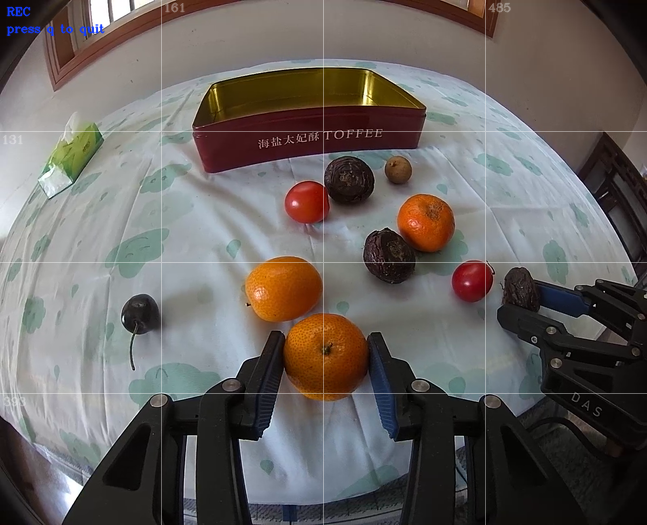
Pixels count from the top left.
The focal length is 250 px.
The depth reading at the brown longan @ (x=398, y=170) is 0.191 metres.
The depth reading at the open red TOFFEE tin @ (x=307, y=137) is 0.206 metres.
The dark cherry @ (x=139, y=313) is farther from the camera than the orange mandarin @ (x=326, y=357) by 0.021 metres.
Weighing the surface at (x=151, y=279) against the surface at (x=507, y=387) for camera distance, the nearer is the surface at (x=507, y=387).
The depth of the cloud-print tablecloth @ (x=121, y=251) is 0.162 metres.
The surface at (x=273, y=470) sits 0.098 metres from the camera.
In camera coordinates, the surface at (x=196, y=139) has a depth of 0.178 metres.
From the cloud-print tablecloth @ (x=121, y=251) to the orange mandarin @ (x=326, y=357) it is 0.197 metres.
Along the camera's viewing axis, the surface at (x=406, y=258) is 0.146 metres out.
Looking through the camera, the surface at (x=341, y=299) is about 0.149 metres away.
